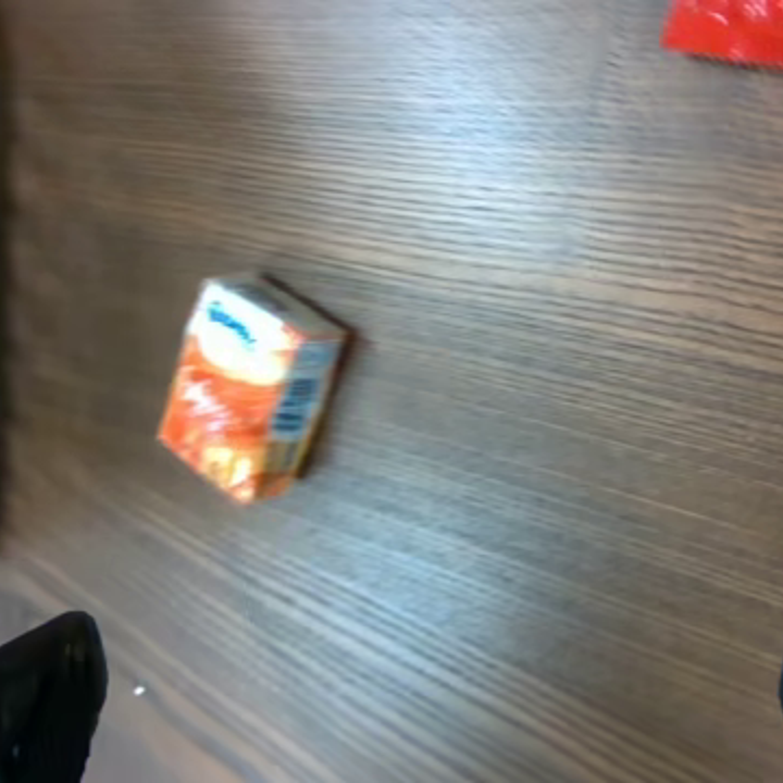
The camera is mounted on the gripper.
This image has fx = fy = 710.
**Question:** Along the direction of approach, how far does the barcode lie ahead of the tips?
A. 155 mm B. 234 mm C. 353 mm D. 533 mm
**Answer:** A.

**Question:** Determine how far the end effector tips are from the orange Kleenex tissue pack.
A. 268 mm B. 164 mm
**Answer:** B.

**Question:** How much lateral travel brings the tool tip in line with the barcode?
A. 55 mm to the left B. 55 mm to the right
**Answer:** A.

